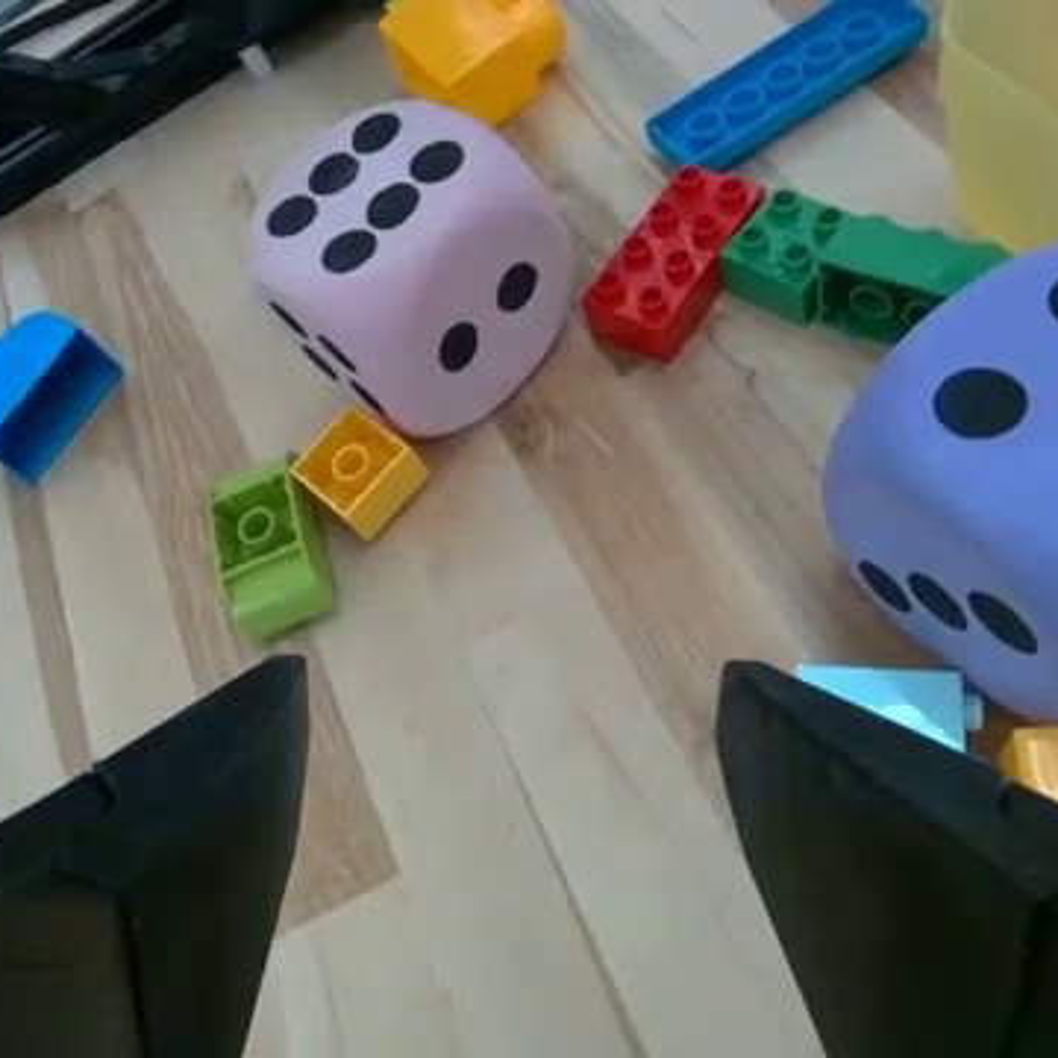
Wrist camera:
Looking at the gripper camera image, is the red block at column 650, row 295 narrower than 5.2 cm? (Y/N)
Y.
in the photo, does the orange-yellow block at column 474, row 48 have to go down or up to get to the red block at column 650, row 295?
Down.
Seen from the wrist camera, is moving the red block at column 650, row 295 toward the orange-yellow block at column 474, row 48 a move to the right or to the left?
Left.
